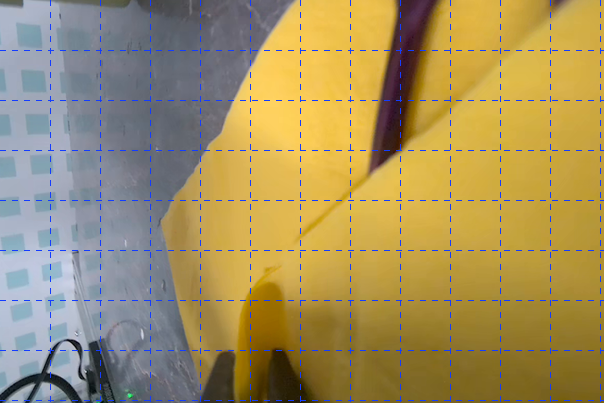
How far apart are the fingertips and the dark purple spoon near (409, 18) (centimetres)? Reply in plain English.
Looks like 8.8 cm.

